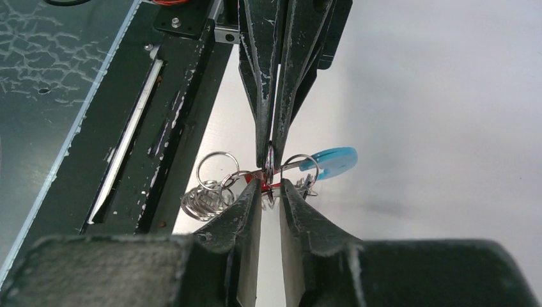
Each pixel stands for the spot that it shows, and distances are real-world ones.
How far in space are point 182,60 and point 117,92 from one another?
0.322 feet

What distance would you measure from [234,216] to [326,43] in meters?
0.12

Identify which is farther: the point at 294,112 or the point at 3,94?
the point at 3,94

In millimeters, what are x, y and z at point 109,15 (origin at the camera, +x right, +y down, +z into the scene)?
(-249, -211, 413)

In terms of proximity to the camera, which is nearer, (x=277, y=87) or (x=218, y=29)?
(x=277, y=87)

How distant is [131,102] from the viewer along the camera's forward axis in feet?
1.21

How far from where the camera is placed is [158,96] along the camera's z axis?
1.228 ft

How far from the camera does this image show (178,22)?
40.5 cm

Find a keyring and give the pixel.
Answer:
(199, 203)

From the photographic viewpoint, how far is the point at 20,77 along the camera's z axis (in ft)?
1.23

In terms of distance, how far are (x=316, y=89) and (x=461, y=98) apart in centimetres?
20.7

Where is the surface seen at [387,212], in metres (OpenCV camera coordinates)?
(0.139, 0.071, 0.333)

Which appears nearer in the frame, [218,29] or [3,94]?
[218,29]

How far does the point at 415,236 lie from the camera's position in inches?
12.80

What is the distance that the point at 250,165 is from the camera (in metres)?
0.35

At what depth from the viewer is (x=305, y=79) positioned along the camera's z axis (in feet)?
0.58

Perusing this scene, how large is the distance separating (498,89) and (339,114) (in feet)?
0.78

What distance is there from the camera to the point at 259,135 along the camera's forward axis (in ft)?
0.46
